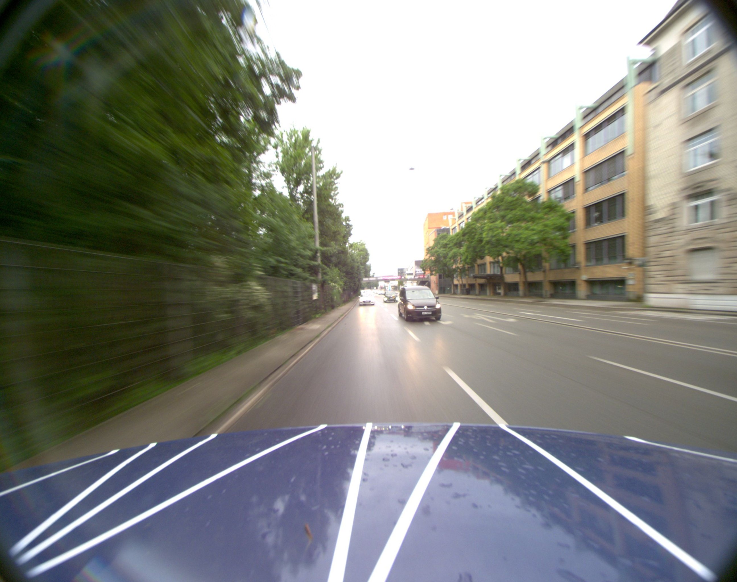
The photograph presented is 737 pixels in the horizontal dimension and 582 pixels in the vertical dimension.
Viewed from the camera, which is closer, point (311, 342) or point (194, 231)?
point (194, 231)

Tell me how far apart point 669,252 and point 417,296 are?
17.2 meters

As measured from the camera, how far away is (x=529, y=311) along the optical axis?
17.0 meters

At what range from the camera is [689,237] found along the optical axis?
15.7 m

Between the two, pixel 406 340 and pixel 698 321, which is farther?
pixel 406 340

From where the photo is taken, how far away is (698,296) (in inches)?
525

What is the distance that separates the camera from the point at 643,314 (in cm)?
1376

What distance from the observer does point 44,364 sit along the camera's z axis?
357 centimetres

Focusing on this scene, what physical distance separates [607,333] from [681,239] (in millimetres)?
14640

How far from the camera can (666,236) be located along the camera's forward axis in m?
17.0

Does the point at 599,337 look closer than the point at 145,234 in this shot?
No

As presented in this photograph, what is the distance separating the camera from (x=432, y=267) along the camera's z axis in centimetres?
6684

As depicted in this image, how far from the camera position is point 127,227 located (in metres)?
3.90

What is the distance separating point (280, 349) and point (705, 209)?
24.5m

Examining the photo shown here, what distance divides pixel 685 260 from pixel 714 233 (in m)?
2.03

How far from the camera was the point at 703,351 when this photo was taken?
12.8 feet

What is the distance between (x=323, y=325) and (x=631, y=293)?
29086 millimetres

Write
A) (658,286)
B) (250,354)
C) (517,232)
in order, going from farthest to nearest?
(517,232) → (658,286) → (250,354)

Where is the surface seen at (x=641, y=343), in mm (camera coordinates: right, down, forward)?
(7363, 1335, 7005)

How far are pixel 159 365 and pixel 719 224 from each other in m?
26.0

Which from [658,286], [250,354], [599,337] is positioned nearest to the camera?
[250,354]

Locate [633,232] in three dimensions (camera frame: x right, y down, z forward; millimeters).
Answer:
(24155, -5585, 23685)

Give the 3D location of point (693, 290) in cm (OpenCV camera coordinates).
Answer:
(1962, -19, 1571)
